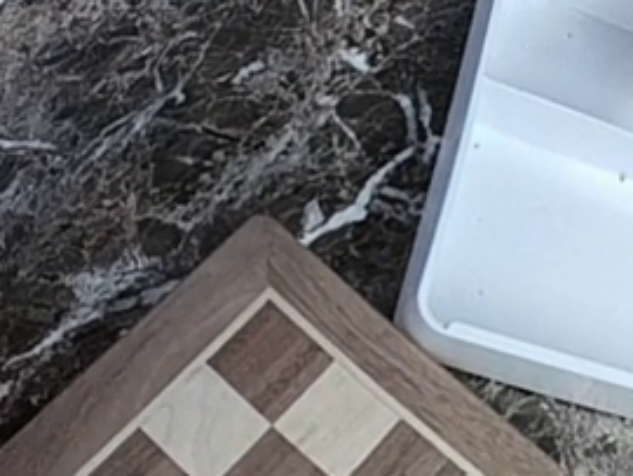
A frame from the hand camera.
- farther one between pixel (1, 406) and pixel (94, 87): pixel (94, 87)
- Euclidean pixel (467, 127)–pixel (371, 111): 57 millimeters
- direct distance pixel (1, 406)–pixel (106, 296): 57 millimeters
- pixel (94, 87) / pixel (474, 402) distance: 191 millimeters
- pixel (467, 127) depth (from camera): 284 millimeters
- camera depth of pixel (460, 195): 316 millimeters
